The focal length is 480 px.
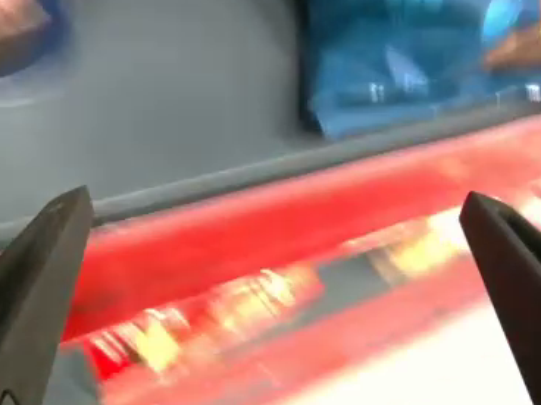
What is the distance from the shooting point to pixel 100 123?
195 millimetres

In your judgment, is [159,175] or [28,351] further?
[159,175]

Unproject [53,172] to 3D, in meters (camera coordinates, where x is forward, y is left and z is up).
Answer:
(0.178, 0.082, 0.011)

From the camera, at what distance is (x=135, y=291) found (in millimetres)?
189

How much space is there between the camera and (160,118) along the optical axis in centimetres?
20.5

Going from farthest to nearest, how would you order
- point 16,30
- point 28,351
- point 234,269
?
point 234,269 > point 16,30 > point 28,351

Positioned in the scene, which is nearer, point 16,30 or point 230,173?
point 16,30

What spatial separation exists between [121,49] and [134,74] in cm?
1.6

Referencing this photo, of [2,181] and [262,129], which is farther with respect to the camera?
[262,129]

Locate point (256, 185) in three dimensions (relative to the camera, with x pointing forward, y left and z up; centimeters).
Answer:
(21.7, 0.7, 0.7)

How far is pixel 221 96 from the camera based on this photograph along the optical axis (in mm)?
222

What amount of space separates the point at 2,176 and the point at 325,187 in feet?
0.464

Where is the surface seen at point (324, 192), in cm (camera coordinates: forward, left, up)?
(24.0, -2.6, 0.5)

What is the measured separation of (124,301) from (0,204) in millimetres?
58

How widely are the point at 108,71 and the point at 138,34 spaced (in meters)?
0.028

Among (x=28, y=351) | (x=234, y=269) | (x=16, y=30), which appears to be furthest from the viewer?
(x=234, y=269)

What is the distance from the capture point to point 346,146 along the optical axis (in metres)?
0.245

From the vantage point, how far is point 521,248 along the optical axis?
3.92 inches

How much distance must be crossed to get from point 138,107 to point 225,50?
0.191 ft

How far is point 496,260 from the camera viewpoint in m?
0.108

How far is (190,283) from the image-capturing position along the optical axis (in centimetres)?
20.0

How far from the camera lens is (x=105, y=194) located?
18.6cm

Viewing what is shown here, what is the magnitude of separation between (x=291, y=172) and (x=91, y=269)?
0.325ft
